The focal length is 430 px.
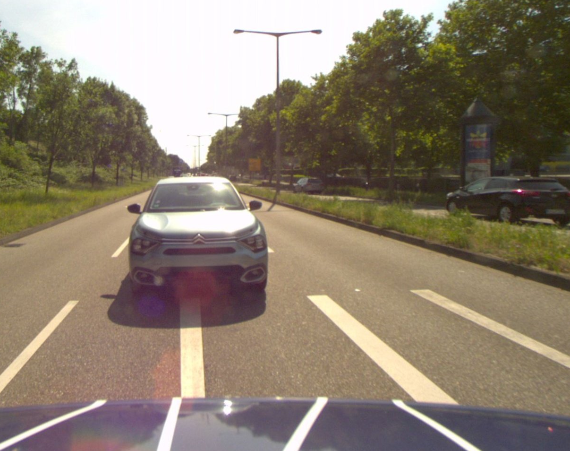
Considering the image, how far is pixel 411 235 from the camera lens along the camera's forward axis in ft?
33.4

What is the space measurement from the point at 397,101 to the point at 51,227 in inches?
990

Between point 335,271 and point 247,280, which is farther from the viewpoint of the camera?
point 335,271

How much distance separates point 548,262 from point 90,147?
2305 centimetres

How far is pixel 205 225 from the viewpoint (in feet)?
18.2

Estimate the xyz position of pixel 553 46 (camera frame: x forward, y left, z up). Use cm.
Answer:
(3453, -1786, 1266)

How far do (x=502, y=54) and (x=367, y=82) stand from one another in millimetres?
8505

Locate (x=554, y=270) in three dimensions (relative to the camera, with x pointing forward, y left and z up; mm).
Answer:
(6898, -3395, -534)

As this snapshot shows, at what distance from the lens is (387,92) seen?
1315 inches

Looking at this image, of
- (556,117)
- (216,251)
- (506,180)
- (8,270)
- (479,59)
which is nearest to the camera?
(216,251)

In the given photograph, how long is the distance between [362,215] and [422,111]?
63.8 feet

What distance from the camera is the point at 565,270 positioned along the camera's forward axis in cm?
718

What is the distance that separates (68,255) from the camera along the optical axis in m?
8.71

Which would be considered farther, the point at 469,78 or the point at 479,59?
the point at 479,59

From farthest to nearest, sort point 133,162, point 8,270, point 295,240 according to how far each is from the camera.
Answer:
point 133,162
point 295,240
point 8,270

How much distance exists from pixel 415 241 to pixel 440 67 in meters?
21.8

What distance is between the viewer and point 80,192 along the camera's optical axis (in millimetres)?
28848

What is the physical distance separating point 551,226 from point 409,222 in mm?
4995

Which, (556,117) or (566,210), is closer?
(566,210)

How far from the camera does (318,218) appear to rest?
15551mm

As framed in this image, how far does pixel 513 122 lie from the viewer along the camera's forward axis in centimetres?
2872

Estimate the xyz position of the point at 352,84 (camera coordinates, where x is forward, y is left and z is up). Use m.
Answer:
(30.23, -4.12, 9.51)

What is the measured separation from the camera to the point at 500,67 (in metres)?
34.0
